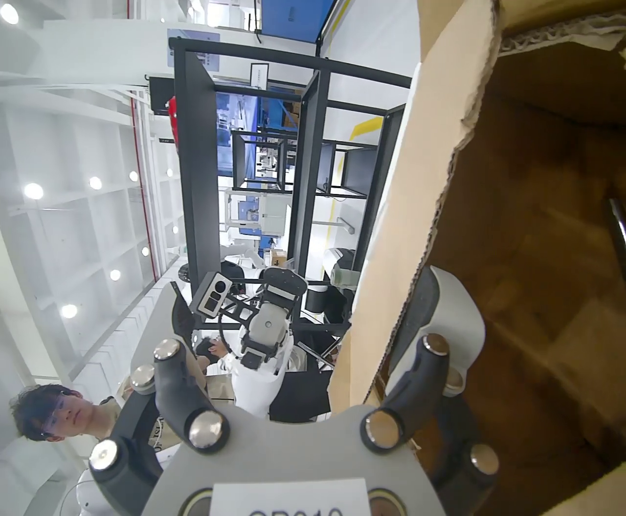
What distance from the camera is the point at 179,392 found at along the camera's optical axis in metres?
0.07

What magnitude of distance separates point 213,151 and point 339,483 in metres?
0.88

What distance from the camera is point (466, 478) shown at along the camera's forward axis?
62 millimetres

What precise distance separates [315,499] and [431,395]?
0.134 ft

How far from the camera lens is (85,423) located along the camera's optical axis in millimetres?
747

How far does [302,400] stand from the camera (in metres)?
0.83

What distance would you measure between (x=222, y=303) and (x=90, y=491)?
1.473 ft

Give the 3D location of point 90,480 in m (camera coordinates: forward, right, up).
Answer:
(0.406, -0.401, -0.410)

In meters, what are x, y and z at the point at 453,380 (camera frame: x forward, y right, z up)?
(0.077, 0.049, -0.040)

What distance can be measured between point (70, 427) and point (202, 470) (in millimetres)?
1090

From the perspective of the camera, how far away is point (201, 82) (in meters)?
0.62

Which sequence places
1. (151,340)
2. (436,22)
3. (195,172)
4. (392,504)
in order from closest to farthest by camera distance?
(392,504)
(151,340)
(436,22)
(195,172)

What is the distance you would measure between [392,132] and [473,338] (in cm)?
94.8

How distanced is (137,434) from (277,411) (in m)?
0.87

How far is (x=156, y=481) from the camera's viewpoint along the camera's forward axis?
6.4 centimetres

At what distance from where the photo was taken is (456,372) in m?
0.08

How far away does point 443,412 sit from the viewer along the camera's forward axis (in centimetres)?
7.9

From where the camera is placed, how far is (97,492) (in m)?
0.39

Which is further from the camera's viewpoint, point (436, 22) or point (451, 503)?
point (436, 22)

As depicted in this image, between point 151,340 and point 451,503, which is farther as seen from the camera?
point 151,340

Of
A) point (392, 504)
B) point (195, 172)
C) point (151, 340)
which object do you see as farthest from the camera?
point (195, 172)

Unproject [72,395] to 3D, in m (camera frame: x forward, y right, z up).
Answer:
(0.766, -0.788, -0.458)

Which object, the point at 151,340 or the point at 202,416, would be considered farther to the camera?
the point at 151,340
